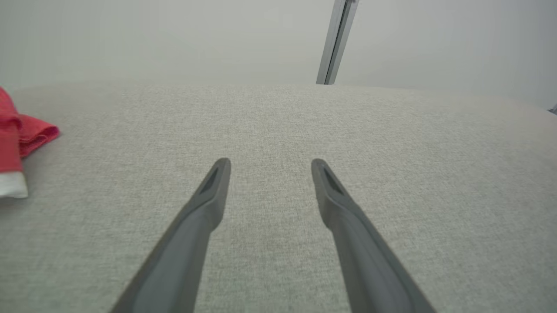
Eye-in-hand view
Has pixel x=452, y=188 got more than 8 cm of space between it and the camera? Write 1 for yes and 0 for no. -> 1
